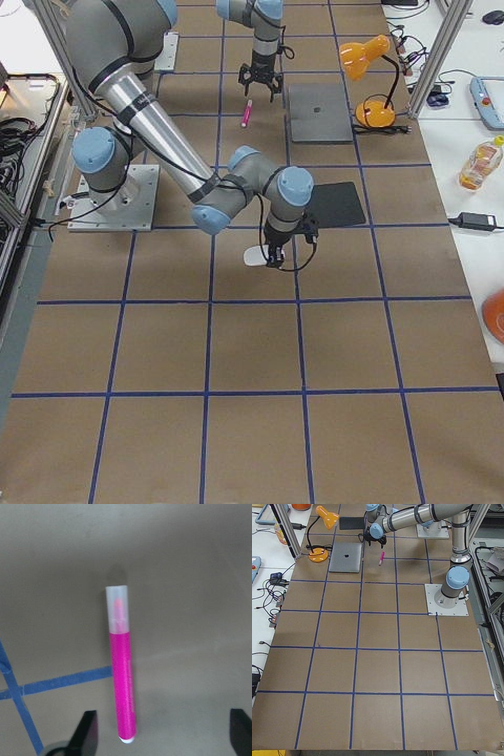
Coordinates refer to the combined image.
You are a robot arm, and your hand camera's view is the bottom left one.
Query: How far does the arm still need to advance before the fingertips are even with the pen at x=121, y=676 (meters)? Digits only.
Result: 0.06
Query: Could you tell me the side and height adjustment to line the gripper up with the pen at x=121, y=676 (meters)? Digits only. Count left and up as positive.
Result: (+0.03, +0.01)
